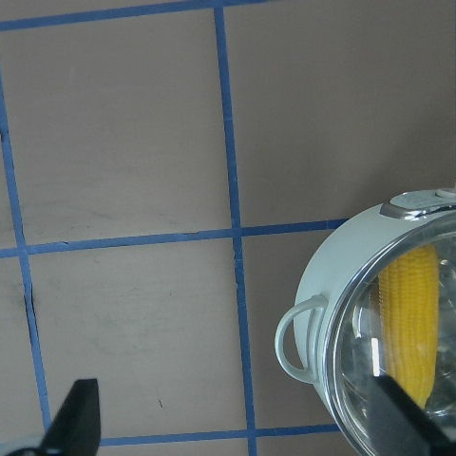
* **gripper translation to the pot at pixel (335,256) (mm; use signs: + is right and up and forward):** 114, 8, 237
